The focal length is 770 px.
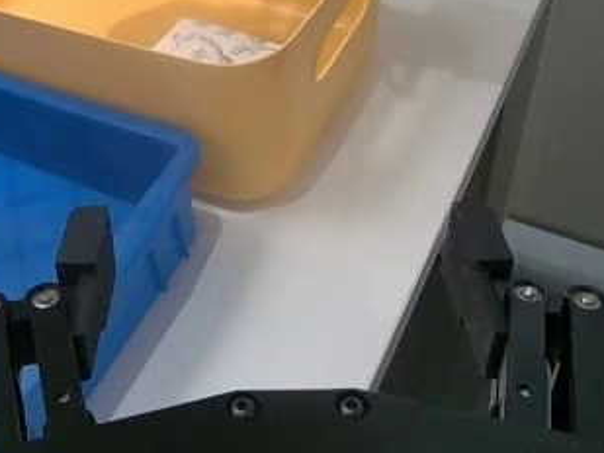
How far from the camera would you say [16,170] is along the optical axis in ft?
1.530

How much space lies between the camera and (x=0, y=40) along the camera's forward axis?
0.397 meters

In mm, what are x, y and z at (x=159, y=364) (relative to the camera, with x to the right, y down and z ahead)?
(-72, 69, 392)

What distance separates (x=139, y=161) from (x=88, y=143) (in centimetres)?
3.4

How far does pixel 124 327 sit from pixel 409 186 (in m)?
0.190

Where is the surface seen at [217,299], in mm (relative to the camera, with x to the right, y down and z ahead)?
(-45, 38, 416)

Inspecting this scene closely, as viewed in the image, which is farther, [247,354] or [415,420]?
[247,354]

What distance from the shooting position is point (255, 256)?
1.422 feet

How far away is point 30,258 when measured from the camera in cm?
42.7

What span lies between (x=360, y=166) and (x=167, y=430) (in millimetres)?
362

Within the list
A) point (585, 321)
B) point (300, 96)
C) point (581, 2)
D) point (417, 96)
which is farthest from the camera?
point (581, 2)

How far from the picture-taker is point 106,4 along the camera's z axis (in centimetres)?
55.9

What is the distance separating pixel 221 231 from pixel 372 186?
95 mm

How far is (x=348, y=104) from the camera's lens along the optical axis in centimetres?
51.1

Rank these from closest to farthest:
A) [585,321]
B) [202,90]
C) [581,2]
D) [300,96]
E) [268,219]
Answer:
[585,321]
[202,90]
[300,96]
[268,219]
[581,2]

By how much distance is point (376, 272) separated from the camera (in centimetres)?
43.0

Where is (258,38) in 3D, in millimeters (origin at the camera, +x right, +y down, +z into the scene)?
(-30, -133, 532)

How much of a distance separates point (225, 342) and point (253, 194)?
0.090m

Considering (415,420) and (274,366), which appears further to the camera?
(274,366)

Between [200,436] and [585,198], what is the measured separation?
3.605 feet

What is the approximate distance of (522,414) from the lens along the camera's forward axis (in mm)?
142

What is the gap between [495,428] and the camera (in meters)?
0.130

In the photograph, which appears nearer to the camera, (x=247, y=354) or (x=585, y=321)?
(x=585, y=321)
